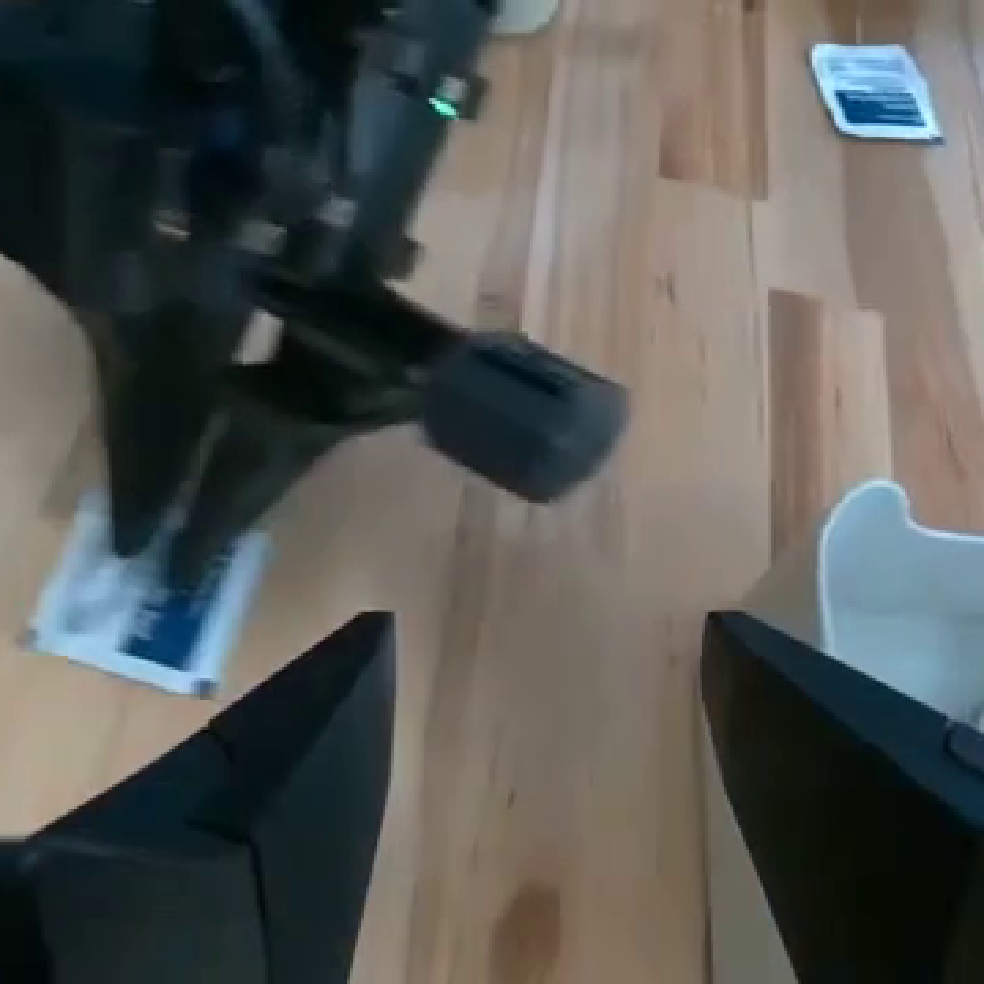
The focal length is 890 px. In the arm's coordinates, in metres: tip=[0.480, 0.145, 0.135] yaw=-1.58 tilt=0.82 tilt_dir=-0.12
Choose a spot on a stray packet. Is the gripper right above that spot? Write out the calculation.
Stray packet: pixel (873, 83)
Where the gripper would land: (452, 793)
Offset right in the image ~ 0.172 m
Offset up in the image ~ 0.288 m
Image right, in the arm's axes = (cos(yaw), sin(yaw)) = (cos(-1.58), sin(-1.58)) = (-0.009, -1.000)
Image up, in the arm's axes = (-sin(yaw), cos(yaw)) = (1.000, -0.009)
Move = offset right * image right + offset up * image up = 0.172 * (-0.009, -1.000) + 0.288 * (1.000, -0.009) = (0.286, -0.175) m
New position = tip + move = (0.480, 0.145) + (0.286, -0.175) = (0.766, -0.030) m
Distance to move = sqrt(0.286**2 + (-0.175)**2) = 0.335 m
Lined up (within 0.02 m)? 0.335 >= 0.02, so no
